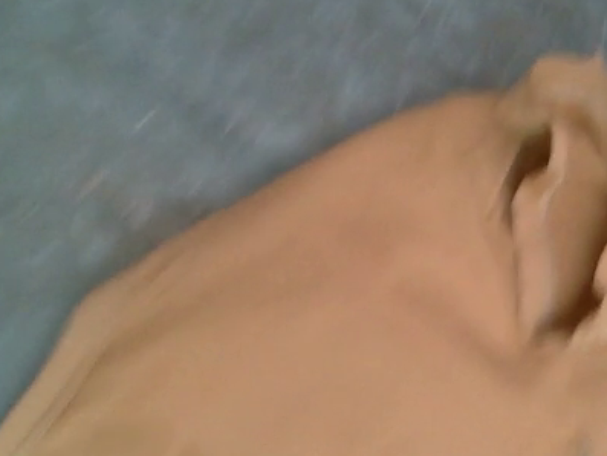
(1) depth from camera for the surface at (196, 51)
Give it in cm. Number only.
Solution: 21
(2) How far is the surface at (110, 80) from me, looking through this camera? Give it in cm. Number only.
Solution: 21
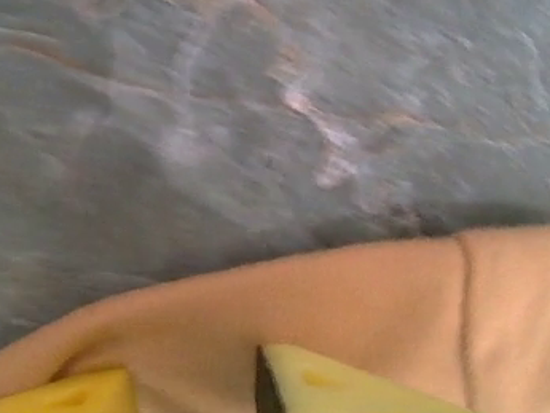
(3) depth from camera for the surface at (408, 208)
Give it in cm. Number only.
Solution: 11
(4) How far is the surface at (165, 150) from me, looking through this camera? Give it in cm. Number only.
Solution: 9
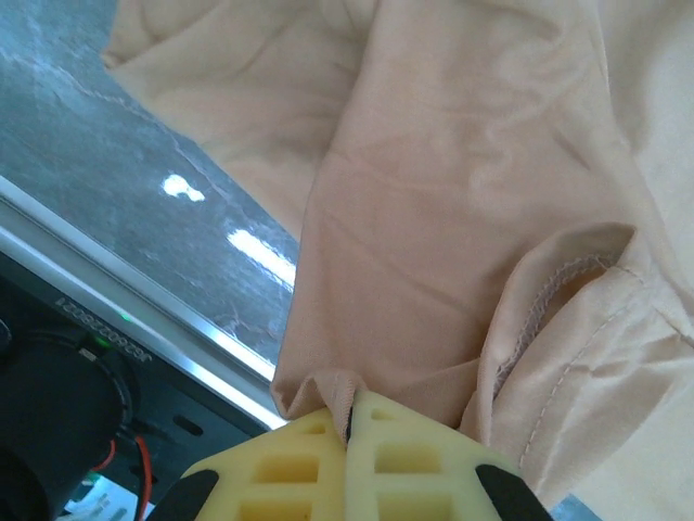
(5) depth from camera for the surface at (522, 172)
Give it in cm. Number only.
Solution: 17
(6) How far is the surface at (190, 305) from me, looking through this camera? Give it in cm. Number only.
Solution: 19
